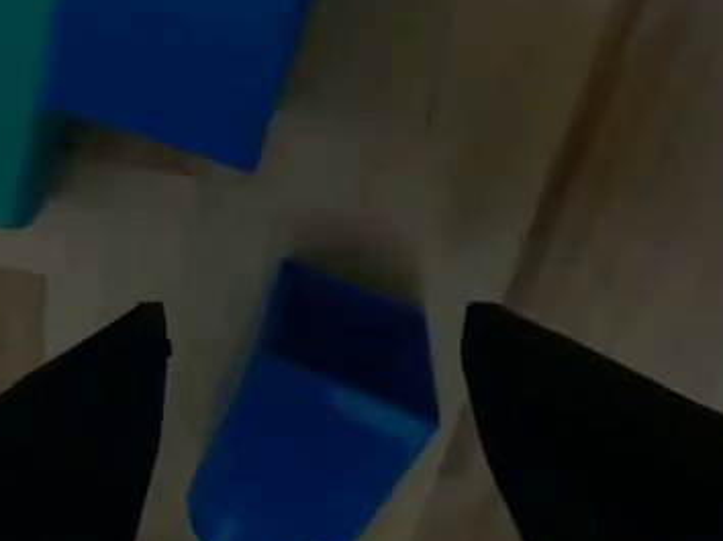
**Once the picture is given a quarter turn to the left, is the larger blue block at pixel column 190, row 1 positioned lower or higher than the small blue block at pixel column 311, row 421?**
Lower.

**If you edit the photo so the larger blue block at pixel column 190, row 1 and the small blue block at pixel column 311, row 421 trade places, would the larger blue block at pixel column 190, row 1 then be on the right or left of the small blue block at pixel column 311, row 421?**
Right.

